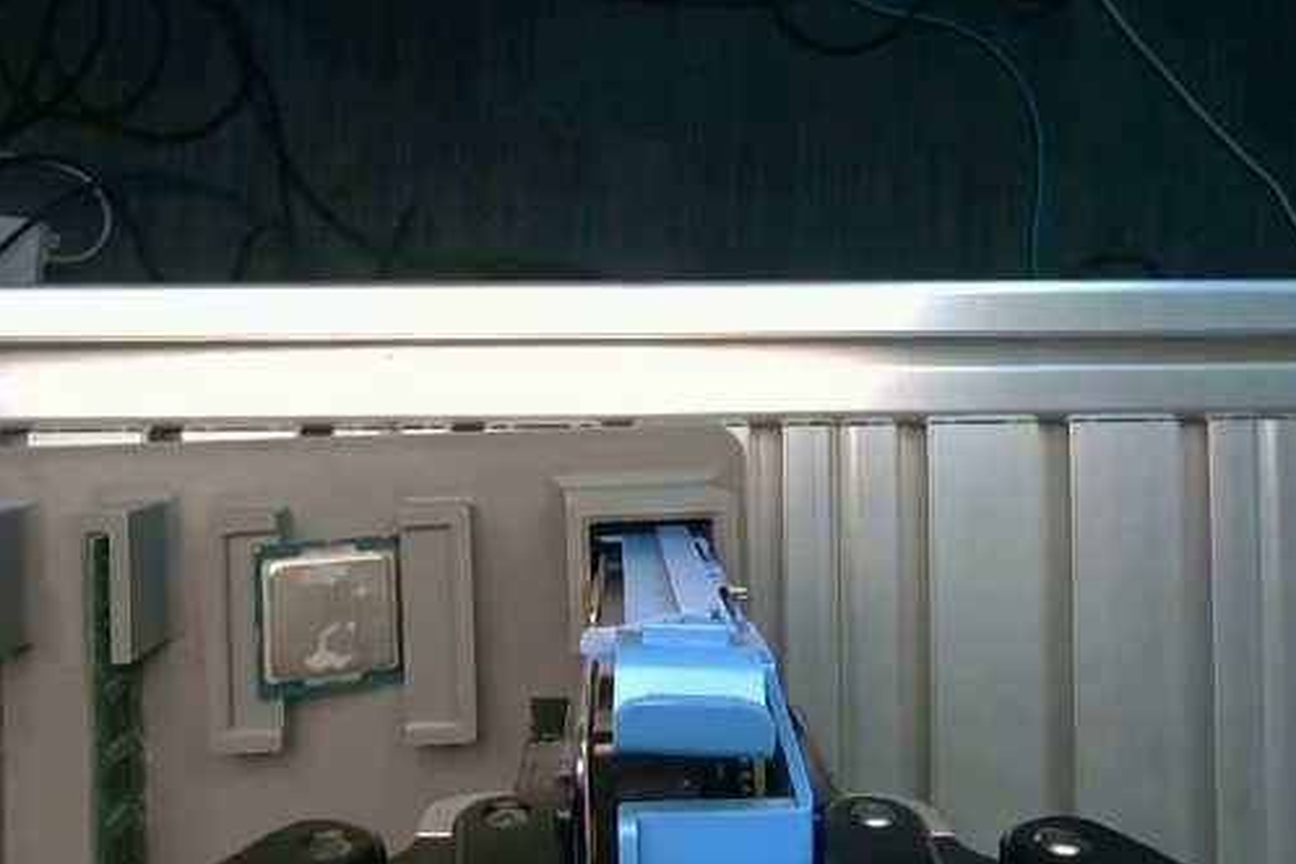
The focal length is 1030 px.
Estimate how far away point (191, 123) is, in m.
1.08
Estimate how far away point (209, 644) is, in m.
0.25
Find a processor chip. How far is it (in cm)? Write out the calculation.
Location: (326, 615)
Opposite edges: (326, 545), (332, 690)
Size in pixels = sqrt((332 - 326)**2 + (690 - 545)**2) = 145 px
Actual size ~ 3.6 cm
Distance = focal length * actual size / size in pixels = 1030 * 3.6 / 145 = 25.6 cm
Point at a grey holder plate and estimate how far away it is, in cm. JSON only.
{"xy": [48, 490], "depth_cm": 26.0}
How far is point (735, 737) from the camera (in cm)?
12.4
